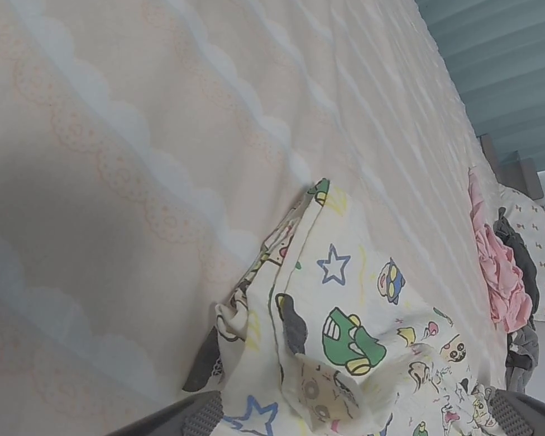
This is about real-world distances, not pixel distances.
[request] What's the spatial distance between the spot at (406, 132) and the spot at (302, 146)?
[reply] 0.247 meters
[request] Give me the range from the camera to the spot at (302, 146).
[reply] 0.209 meters
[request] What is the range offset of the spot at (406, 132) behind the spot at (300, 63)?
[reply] 0.145 meters
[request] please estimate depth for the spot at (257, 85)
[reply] 0.193 meters
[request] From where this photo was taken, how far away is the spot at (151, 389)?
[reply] 0.105 meters
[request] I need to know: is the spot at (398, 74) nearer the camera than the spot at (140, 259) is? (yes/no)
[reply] No
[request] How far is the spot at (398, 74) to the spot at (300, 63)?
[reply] 0.280 meters
